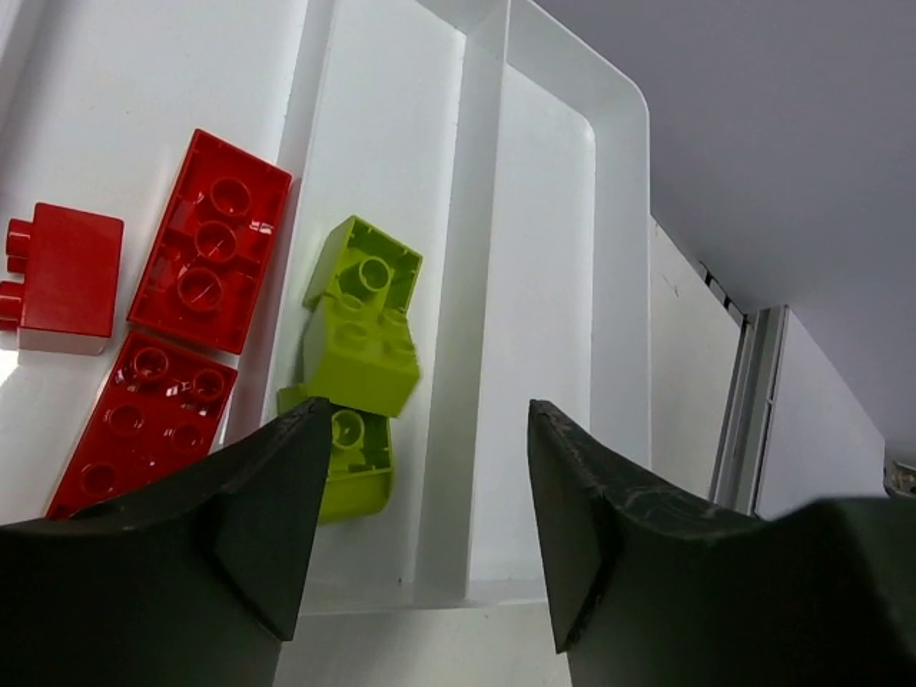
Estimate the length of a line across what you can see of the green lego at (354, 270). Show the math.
True size: about 3.6 cm
Edges: (319, 257), (411, 292)
Apparent size = sqrt((411 - 319)^2 + (292 - 257)^2) = 98 px
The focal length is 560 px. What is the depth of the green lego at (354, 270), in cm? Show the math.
Distance = focal length * true size / apparent size = 560 * 3.6 / 98 = 20.6 cm
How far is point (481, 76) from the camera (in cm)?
26.2
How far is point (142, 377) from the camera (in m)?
0.15
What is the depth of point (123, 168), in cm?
17.4
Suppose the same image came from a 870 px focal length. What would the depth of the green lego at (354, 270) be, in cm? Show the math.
Distance = focal length * true size / apparent size = 870 * 3.6 / 98 = 32.0 cm
